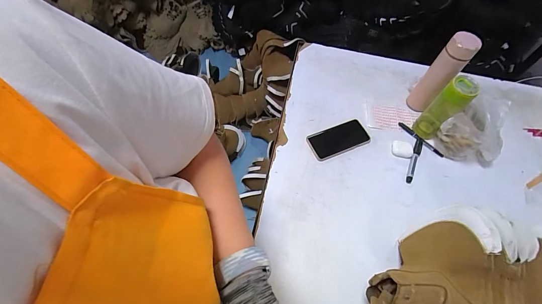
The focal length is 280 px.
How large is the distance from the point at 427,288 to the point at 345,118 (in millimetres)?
476

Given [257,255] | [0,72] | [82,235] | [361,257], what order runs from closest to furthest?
[0,72] < [82,235] < [257,255] < [361,257]

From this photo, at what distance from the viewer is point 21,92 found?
0.147m

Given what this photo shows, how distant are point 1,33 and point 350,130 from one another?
73.6 centimetres

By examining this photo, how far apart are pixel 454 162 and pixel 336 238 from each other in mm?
410

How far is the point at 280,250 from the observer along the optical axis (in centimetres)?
63.0

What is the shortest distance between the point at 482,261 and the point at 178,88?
550mm

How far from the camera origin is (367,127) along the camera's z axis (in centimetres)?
81.2

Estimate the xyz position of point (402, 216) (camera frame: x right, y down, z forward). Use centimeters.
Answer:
(31.7, 15.5, 68.2)

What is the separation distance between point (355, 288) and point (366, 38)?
1.274m

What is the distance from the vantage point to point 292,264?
2.031ft

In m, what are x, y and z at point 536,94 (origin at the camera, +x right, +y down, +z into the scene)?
(0.857, -0.187, 0.916)

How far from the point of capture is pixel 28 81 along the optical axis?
0.489ft

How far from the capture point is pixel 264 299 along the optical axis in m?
0.273

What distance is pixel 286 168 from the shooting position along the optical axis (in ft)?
2.375

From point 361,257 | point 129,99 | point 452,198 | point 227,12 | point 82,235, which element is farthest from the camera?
point 227,12

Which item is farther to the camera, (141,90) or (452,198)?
(452,198)

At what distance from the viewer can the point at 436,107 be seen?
29.35 inches

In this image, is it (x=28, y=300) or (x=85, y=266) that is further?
(x=85, y=266)

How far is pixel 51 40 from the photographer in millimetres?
162

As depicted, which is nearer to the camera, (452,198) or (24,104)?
(24,104)

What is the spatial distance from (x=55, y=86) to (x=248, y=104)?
1619 mm

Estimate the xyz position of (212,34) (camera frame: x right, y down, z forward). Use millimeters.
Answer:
(-425, -863, 2078)
